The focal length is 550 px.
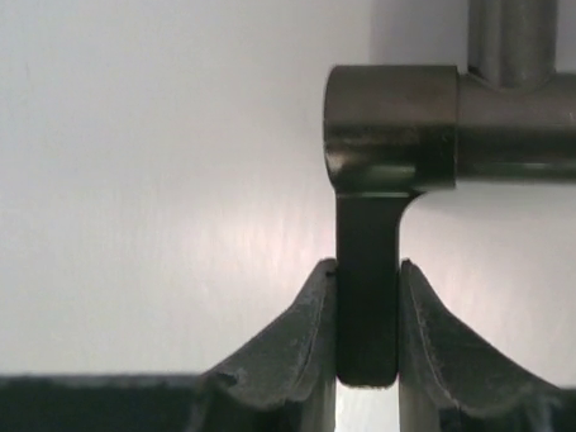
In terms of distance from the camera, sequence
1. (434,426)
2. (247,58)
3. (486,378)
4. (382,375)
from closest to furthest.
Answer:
(434,426)
(486,378)
(382,375)
(247,58)

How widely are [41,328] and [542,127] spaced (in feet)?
0.687

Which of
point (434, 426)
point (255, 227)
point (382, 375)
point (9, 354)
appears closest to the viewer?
point (434, 426)

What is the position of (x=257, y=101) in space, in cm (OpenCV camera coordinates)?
(-0.8, -3.3, 16.2)

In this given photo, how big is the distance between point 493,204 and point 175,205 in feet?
0.336

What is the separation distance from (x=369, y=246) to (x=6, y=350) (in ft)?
0.626

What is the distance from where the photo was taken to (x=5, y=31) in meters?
0.179

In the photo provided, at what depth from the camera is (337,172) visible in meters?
0.118

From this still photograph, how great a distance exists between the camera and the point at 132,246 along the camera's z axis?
0.202 meters

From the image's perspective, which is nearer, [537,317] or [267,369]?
[267,369]

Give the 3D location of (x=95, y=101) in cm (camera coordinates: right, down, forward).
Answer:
(-5.9, -3.5, 18.0)

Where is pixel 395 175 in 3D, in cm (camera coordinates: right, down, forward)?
(2.3, -0.9, 11.6)

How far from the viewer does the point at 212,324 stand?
20.8cm

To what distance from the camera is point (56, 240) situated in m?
0.212

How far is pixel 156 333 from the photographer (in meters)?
0.218

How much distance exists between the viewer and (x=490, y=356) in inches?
3.19

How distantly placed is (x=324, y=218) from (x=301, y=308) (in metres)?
0.066

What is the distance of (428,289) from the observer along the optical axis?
0.117m

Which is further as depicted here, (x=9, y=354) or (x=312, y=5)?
(x=9, y=354)

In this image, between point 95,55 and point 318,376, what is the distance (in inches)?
5.24

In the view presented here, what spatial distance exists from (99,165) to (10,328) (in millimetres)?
96

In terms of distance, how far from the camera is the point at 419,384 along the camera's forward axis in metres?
0.073

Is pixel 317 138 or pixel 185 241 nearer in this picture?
pixel 317 138
